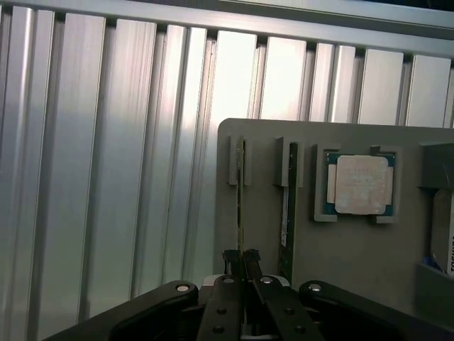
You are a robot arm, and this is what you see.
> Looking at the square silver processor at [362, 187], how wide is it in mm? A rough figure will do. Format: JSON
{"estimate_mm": 43}
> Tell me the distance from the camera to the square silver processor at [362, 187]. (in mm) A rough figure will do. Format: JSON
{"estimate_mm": 204}
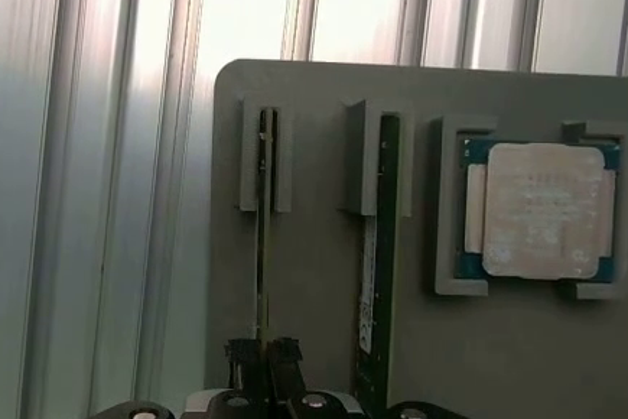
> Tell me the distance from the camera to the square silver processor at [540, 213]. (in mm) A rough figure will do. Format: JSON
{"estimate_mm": 181}
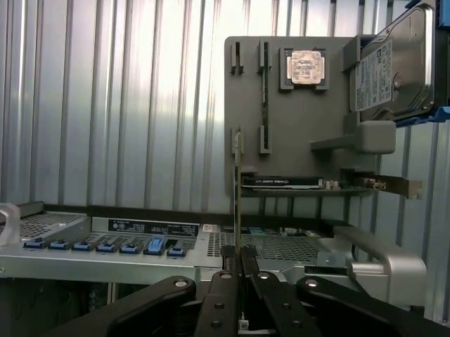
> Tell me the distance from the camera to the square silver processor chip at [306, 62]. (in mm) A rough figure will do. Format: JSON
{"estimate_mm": 359}
